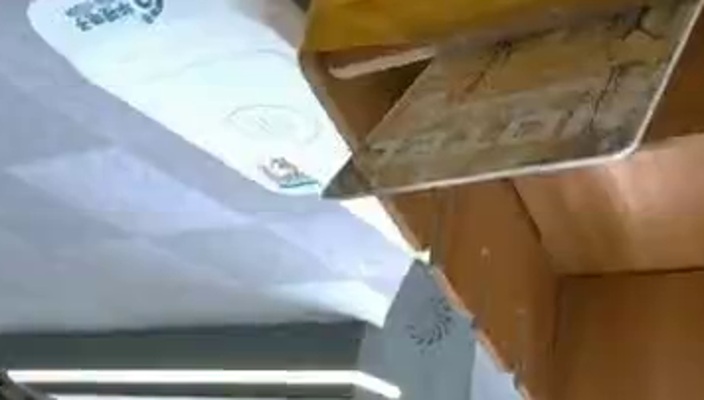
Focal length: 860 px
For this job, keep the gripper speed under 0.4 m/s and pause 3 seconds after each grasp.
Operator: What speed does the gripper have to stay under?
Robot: The gripper has to stay under 0.4 m/s.
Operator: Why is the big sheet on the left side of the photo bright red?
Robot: It isn't red; the sheet on the left is white and pale bluish-grey.
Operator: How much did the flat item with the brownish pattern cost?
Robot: The photo can't tell me that.
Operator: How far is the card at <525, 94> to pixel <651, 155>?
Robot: Around 10.4 cm
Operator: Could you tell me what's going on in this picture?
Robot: It's a tilted, slightly blurry close-up of a flat, brownish patterned card near orange-brown box-like surfaces, with a pale printed sheet on the left and bright light strips at the bottom.
